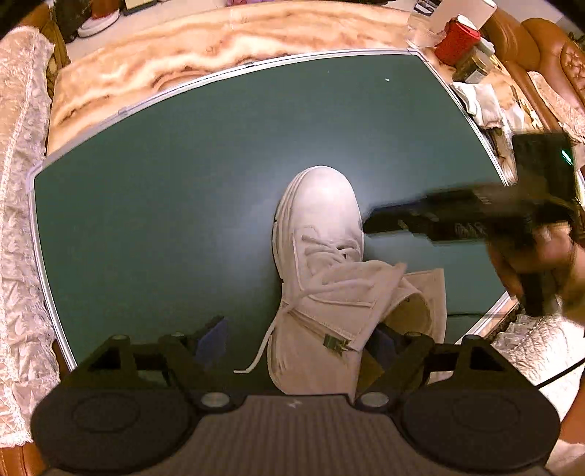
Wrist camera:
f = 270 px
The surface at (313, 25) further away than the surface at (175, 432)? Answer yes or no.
yes

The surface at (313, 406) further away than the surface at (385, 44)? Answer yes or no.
no

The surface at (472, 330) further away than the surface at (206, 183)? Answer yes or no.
yes

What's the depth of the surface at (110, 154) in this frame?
13 inches

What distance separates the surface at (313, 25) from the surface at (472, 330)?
28 inches

